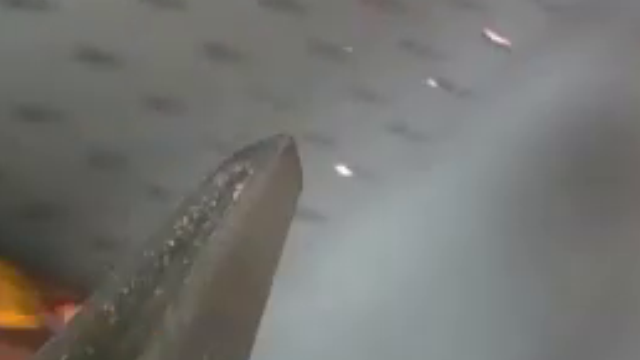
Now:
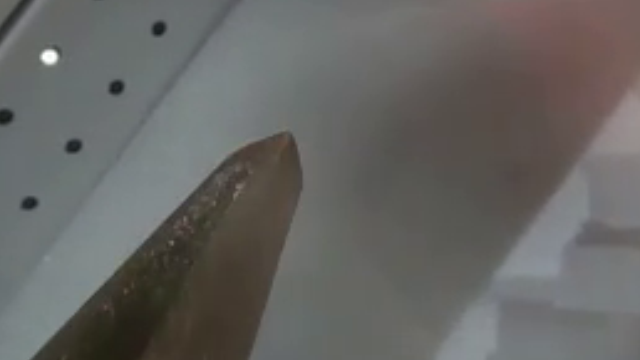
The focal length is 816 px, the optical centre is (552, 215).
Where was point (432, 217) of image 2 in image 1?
out of view
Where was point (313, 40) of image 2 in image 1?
[626, 77]
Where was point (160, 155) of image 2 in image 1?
[465, 150]
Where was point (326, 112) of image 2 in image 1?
[633, 142]
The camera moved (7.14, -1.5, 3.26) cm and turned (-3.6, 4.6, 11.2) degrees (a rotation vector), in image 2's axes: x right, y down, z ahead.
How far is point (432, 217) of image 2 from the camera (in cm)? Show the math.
In image 1: out of view, so can't triangulate
Depth ~ 23.6 cm
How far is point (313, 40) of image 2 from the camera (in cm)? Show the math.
In image 1: (626, 77)
Lens distortion: small
With the camera's turn undone = (626, 77) rotated by (3.6, -4.6, -11.2) degrees = (528, 19)
Disparity in x = 528 - 313 = 215 px
Pixels from centre = 528 - 552 = -24 px
Depth = (focal length * move right - pixels from centre * move ahead) / disparity = (816 * 7.14 - (-24) * 3.26) / 215 = (5826.24 - (-78.24)) / 215 = 5904.48 / 215 = 27.5 cm
